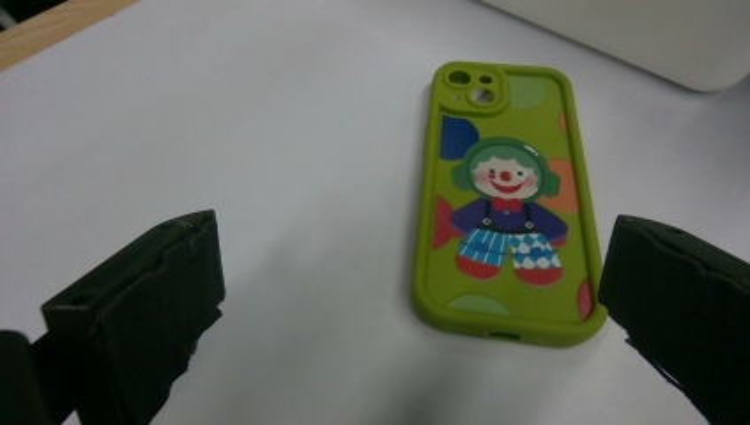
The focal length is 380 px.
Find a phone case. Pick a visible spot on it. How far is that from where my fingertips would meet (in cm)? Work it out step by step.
Where the fingertips would meet: at (410, 235), depth ~ 11.2 cm
Phone case: at (508, 261), depth ~ 15.7 cm
Forward = object depth - fingertip depth = 15.7 - 11.2 = 4.5 cm
Right of the fingertips ~ 4.5 cm
Down from the fingertips ~ 1.3 cm
Total distance = sqrt(forward**2 + right**2 + down**2) = sqrt(4.5**2 + 4.5**2 + 1.3**2) = 6.5 cm
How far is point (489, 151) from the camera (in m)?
0.186
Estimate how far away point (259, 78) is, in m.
0.237
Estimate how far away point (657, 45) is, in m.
0.206
